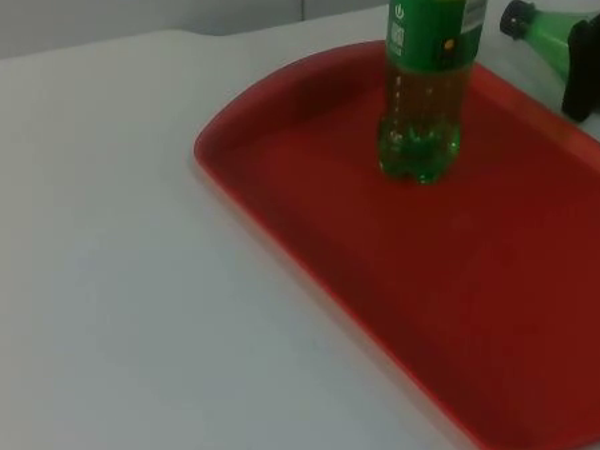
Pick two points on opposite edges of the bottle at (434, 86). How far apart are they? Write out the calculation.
Physical size ≈ 5.3 cm
Edge pixels: (386, 82), (465, 89)
Size in pixels = √((465 - 386)² + (89 - 82)²) = 79 px
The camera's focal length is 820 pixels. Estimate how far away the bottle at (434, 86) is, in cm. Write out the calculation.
Distance = focal length × physical size / size in pixels = 820 × 5.3 / 79 = 55.0 cm
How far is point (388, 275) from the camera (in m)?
0.543
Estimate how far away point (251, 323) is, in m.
0.516
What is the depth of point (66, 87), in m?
0.685
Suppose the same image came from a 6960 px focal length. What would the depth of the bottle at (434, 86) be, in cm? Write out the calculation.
Distance = focal length × physical size / size in pixels = 6960 × 5.3 / 79 = 466.9 cm
